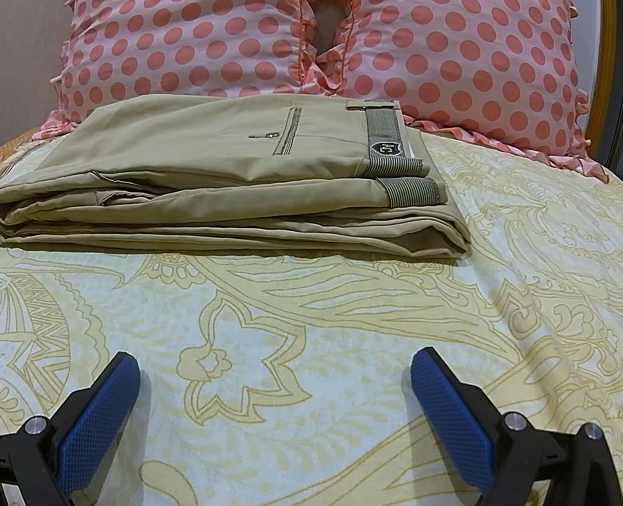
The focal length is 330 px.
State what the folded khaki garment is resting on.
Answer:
It is resting on a white cloth with a pale yellow floral pattern.
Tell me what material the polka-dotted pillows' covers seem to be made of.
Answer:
The covers seem to be made of soft woven fabric.
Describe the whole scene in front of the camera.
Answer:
A folded khaki garment lies on a pale yellow and white patterned cloth, with two pink polka-dotted pillows behind it. Two gripper fingers with blue textured pads reach in from the bottom corners.
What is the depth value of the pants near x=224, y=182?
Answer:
Around 17.0 cm.
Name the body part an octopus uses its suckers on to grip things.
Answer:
An octopus grips things with the suckers on its arms.
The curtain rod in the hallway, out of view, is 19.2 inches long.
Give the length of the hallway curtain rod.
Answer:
The hallway curtain rod is 19.2 inches long.
